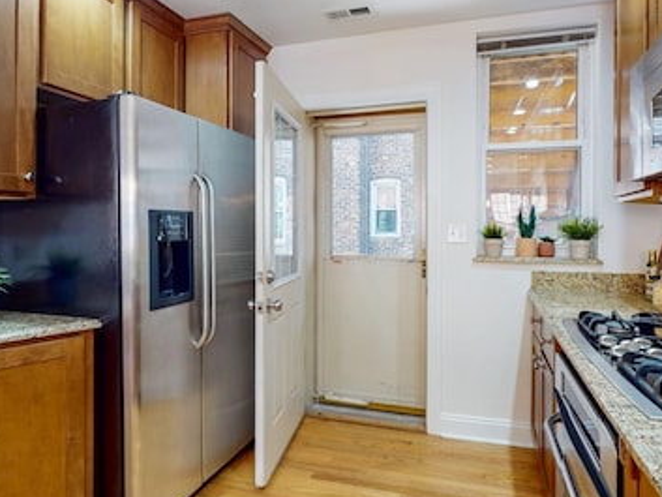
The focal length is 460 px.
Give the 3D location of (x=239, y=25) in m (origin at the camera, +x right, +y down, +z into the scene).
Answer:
(-0.54, -1.32, 2.68)

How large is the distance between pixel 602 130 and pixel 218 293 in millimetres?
2226

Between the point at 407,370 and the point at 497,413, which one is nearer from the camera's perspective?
the point at 497,413

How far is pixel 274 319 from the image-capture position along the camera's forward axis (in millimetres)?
2336

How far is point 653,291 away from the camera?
1973 mm

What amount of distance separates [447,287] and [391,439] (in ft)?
3.10

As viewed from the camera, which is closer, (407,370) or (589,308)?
(589,308)

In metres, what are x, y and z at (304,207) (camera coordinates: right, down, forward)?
(-0.16, -0.27, 2.88)

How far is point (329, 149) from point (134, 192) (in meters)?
1.72

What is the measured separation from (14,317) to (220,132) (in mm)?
1153

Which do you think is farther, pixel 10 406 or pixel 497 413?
pixel 497 413

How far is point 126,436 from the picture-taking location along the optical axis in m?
1.84

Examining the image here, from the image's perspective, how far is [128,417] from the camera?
184 cm

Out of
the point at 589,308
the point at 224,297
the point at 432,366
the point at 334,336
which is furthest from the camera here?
the point at 334,336

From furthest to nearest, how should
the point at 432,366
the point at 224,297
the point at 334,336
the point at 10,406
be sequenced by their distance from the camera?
the point at 334,336 → the point at 432,366 → the point at 224,297 → the point at 10,406

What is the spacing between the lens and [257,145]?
6.98 feet

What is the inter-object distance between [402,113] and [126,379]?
2250mm

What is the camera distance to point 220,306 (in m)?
2.30

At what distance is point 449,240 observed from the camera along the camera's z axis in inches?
106

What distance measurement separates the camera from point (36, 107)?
6.34 ft

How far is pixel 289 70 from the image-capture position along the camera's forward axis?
299 centimetres

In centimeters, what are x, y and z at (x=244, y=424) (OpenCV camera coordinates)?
(-46, 94, 256)

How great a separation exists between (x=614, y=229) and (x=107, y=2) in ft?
9.24
